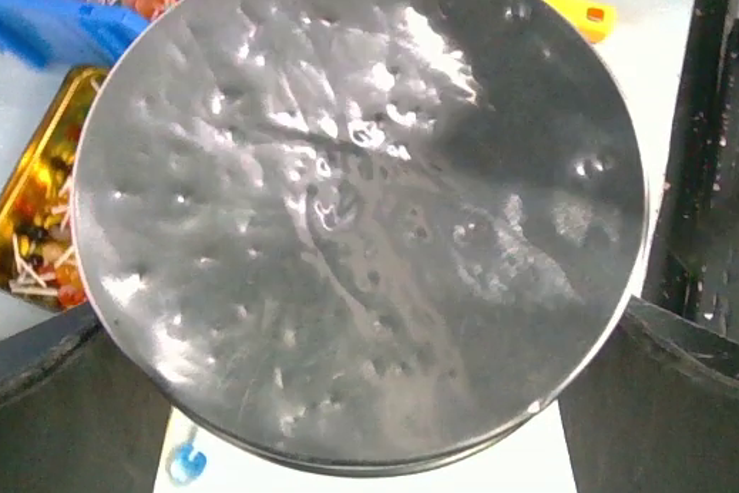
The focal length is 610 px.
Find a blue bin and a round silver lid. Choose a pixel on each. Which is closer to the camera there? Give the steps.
Blue bin: at (44, 27), depth: about 44.4 cm
Round silver lid: at (359, 197), depth: about 9.0 cm
Compare the depths: 9.0 < 44.4
Answer: round silver lid
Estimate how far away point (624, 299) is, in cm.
8.4
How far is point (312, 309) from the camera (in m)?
0.084
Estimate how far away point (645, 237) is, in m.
0.088
